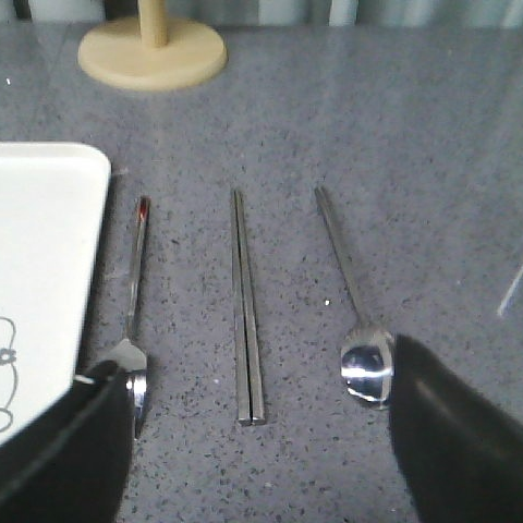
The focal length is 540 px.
Prompt: To touch the fork at 131,351 and then the chopsticks at 246,305, should the gripper travel to the right or left?
Response: Right

Prompt: As a shutter curtain closes across the frame starting from the right, which is hidden last, the spoon at 355,298 or the fork at 131,351?
Response: The fork

Prompt: For a person facing the camera, which one is on their left, the spoon at 355,298 or the chopsticks at 246,305?
Response: The spoon

